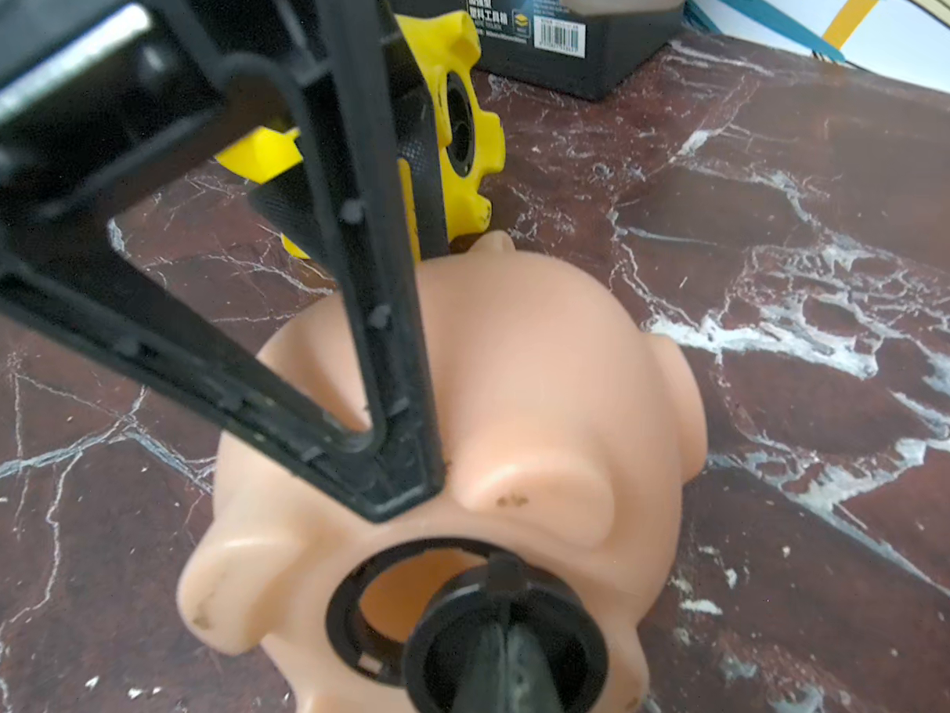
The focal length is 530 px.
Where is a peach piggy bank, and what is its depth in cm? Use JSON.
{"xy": [570, 407], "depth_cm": 9.6}
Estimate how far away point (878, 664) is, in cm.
15.5
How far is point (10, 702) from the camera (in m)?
0.162
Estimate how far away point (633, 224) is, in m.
0.294
